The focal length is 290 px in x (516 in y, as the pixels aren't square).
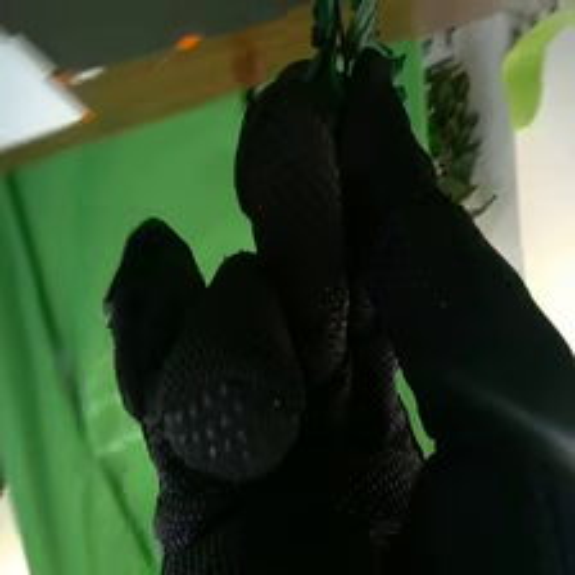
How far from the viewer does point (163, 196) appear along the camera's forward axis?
1.188 m

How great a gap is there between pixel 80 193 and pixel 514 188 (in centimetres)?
286.6

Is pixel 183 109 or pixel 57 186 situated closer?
pixel 183 109

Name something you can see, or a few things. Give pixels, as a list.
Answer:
- leafy green stem (363, 26)

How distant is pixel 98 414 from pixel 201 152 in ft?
2.462

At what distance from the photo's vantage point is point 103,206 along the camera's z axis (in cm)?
115.8

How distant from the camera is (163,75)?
31.6 centimetres

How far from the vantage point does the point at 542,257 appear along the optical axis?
229.4 cm

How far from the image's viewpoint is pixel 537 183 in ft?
7.329

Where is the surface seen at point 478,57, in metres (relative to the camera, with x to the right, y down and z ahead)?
(1.530, -1.041, 2.331)

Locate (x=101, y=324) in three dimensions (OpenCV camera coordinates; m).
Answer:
(-0.780, 0.091, 1.189)

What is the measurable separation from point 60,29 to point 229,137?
1.016m

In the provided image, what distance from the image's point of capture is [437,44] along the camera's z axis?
2.346 metres

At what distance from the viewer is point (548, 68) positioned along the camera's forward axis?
7.011 ft

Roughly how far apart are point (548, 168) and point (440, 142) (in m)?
0.784

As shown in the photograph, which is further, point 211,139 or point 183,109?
point 211,139

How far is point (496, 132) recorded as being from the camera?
7.632ft

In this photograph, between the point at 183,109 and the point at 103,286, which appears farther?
the point at 103,286
